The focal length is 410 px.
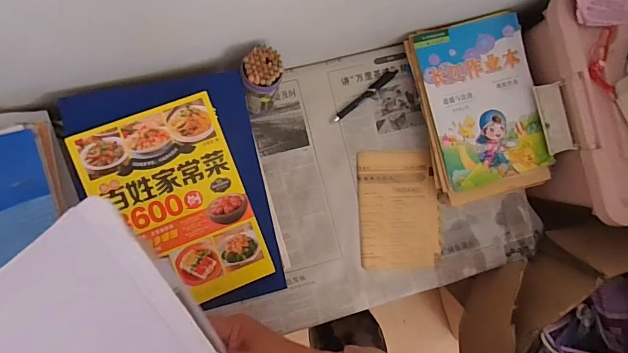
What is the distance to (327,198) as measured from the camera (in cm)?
69.5

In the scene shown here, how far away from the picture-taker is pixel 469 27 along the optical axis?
2.199ft

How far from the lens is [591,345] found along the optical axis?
700mm

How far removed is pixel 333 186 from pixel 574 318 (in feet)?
1.46

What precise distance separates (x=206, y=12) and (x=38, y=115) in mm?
391

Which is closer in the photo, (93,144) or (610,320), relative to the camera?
(93,144)

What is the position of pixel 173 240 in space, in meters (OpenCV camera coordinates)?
(-0.171, 0.077, 0.499)

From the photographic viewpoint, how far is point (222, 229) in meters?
0.51

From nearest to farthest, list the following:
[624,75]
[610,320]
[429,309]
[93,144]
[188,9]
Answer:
[93,144] → [624,75] → [610,320] → [188,9] → [429,309]

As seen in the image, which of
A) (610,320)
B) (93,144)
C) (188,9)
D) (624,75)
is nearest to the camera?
(93,144)

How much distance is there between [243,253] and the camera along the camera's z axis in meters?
0.51

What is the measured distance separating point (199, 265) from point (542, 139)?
1.860 feet

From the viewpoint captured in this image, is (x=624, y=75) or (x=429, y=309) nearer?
(x=624, y=75)

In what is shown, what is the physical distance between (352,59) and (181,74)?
292 mm

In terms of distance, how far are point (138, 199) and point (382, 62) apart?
448 millimetres

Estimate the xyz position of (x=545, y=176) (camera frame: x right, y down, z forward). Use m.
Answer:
(0.388, 0.001, 0.689)

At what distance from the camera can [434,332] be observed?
1139mm

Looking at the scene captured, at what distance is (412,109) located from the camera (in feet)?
2.33

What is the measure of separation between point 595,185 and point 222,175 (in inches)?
21.40

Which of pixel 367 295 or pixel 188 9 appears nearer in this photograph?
pixel 367 295

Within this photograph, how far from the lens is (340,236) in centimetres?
69.3

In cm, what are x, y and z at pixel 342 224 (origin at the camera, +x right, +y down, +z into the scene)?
(4.8, 8.1, 69.5)

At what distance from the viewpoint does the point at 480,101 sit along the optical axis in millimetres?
669
